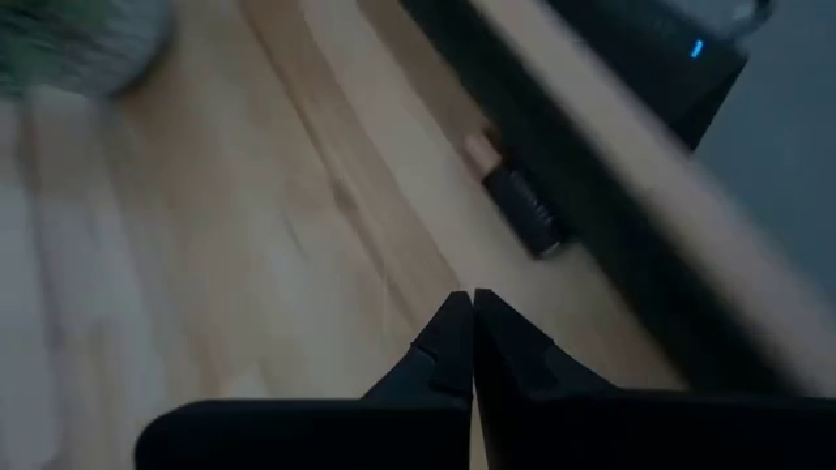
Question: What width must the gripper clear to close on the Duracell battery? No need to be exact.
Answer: Approx. 14 mm

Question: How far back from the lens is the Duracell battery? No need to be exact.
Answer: Approx. 140 mm

